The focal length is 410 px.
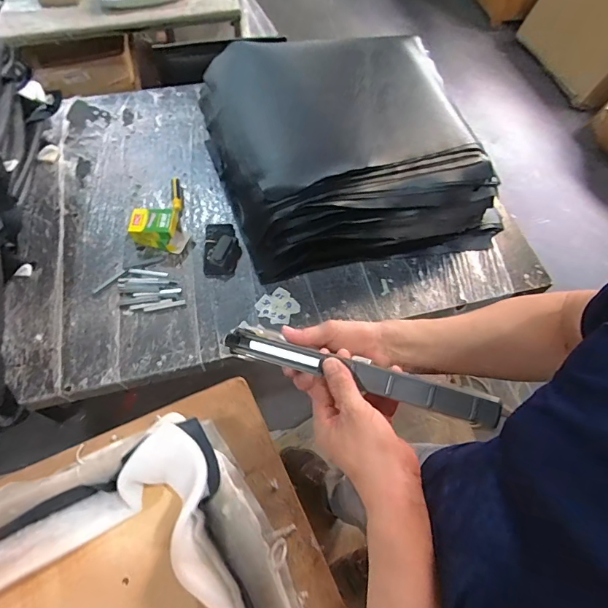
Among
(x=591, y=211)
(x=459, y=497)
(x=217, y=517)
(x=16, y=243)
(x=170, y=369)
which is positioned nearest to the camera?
(x=459, y=497)

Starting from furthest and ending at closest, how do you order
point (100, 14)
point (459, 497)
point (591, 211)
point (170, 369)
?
1. point (591, 211)
2. point (100, 14)
3. point (170, 369)
4. point (459, 497)

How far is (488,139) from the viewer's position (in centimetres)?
227.3

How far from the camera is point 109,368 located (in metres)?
0.957

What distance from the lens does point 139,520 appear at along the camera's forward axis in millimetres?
516

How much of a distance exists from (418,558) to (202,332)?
2.523 ft

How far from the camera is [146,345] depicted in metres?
0.986

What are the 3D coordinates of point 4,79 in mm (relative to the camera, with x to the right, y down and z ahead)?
(-778, -583, 1072)

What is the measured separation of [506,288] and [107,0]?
2077 mm

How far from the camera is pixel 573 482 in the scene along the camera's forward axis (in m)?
0.240

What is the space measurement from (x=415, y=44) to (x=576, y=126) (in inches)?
68.68

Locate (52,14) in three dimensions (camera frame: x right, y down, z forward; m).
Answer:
(-1.152, -1.326, 1.885)

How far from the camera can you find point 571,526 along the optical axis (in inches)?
9.12

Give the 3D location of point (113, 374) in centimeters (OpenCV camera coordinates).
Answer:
(-44.1, 16.3, 95.3)

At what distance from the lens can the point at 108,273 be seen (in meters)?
1.078

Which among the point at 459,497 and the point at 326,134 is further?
the point at 326,134

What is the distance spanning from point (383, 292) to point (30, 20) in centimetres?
211.7

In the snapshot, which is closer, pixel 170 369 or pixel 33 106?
pixel 170 369

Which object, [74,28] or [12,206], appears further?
[74,28]

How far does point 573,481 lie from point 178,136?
1.378 meters

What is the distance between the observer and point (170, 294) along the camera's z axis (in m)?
1.040

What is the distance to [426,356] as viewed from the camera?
507 millimetres

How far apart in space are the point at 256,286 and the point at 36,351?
0.538 m
